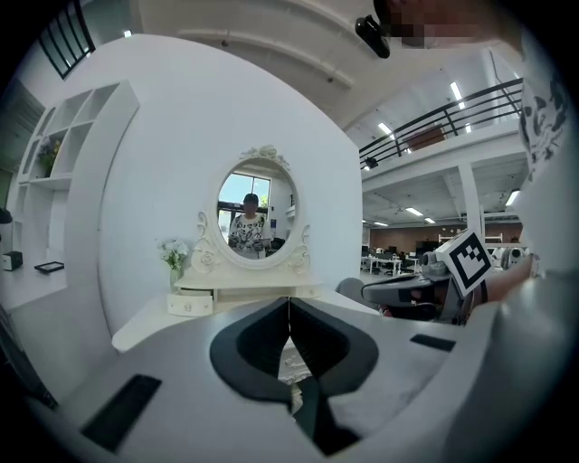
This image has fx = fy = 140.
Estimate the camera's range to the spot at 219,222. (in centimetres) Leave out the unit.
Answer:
65.7
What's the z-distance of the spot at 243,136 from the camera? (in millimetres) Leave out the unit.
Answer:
715
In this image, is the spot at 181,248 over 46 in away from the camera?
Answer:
nope
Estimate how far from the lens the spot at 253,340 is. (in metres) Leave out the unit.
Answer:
0.065
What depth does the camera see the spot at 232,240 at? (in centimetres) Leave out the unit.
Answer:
68.8
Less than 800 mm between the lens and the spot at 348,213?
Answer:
nope
